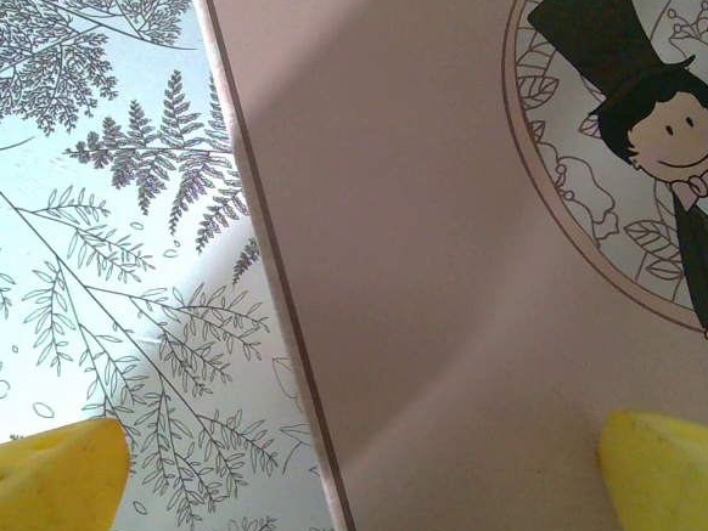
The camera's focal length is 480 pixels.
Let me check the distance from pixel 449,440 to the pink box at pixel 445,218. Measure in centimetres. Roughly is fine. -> Close to 5 centimeters.
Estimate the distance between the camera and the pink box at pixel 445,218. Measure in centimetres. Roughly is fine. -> Maybe 11 centimeters.
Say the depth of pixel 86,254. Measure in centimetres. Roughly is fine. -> The camera is 17 centimeters from pixel 86,254.
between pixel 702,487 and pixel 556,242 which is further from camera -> Looks like pixel 556,242.
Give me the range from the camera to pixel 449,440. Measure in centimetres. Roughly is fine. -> It's about 10 centimeters away.
